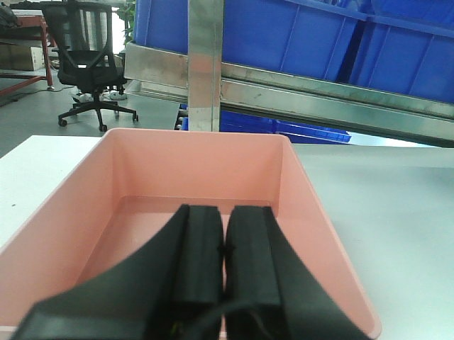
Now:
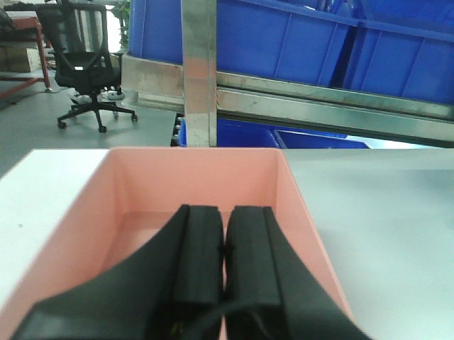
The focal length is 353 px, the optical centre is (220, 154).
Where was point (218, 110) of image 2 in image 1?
[221, 102]
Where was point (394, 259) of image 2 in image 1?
[401, 251]
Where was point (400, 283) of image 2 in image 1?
[408, 275]
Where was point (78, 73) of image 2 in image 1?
[81, 71]
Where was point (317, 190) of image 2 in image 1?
[321, 183]
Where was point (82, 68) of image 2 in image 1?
[85, 66]
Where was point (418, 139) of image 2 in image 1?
[424, 138]
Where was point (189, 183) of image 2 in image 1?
[190, 168]
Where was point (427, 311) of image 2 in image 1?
[437, 303]
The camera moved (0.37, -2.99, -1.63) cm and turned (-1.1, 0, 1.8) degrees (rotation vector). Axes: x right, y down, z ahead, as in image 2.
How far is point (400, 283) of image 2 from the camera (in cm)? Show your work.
In image 1: (408, 275)
Lens distortion: small
With the camera's turn undone = (408, 275) rotated by (1.1, 0, -1.8) degrees = (410, 262)
Shift in y = 262 - 283 = -21 px
Pixels from centre = 262 - 154 = 108 px
Depth = (focal length · move down - pixels from centre · move ahead) / shift = (353 · (-2.99) - 108 · (-1.63)) / (-21) = (-1055.47 - (-176.04)) / (-21) = -879.43 / (-21) = 41.9 cm
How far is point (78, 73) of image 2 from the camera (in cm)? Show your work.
In image 1: (81, 71)
Lens distortion: small
With the camera's turn undone = (81, 71) rotated by (1.1, 0, -1.8) degrees = (78, 68)
Shift in y = 68 - 73 = -5 px, too small to triangulate
Depth ≈ 292.2 cm
